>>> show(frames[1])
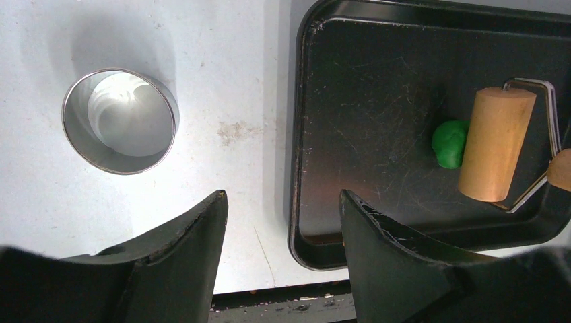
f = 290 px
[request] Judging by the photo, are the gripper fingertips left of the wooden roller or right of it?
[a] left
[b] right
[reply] [a] left
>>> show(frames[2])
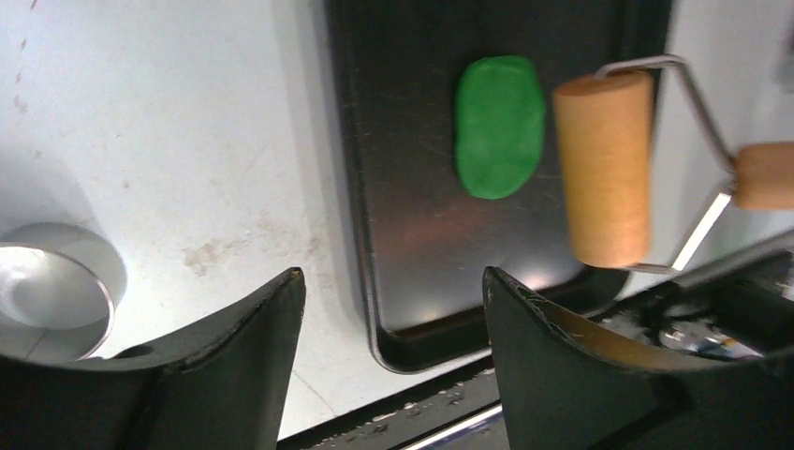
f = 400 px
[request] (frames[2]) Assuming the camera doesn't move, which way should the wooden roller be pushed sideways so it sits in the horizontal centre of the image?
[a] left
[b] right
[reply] [a] left
